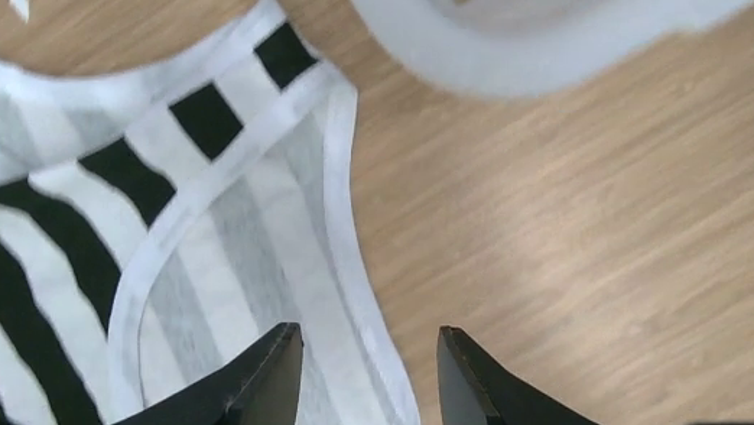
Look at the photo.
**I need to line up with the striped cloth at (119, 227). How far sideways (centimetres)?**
left by 10.5 cm

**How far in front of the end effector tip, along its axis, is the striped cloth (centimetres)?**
about 8.2 cm

